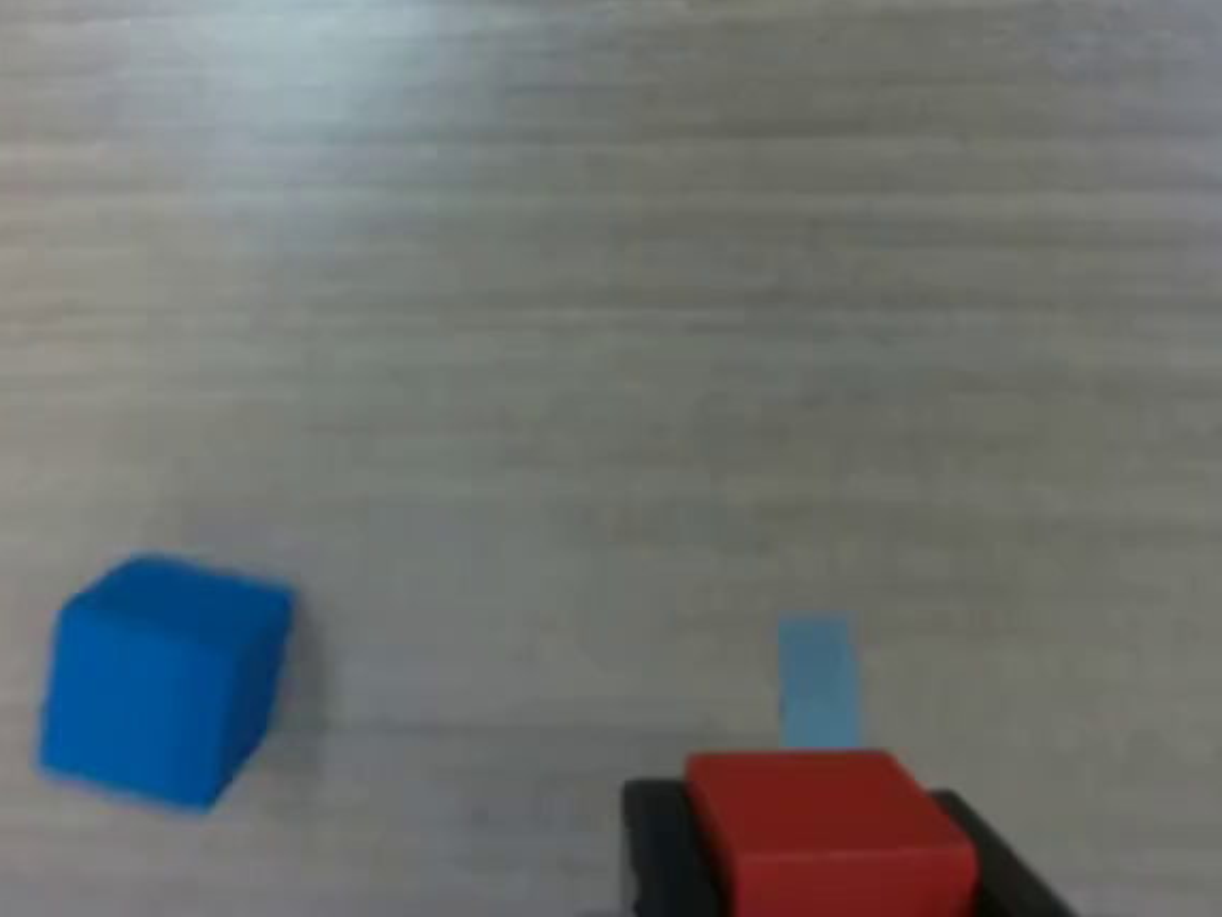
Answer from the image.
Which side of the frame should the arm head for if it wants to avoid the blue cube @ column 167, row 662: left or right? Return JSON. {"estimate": "right"}
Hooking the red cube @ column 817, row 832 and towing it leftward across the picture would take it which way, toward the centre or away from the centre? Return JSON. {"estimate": "toward the centre"}
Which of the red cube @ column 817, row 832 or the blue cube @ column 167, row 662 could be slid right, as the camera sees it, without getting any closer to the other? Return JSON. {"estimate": "the red cube"}
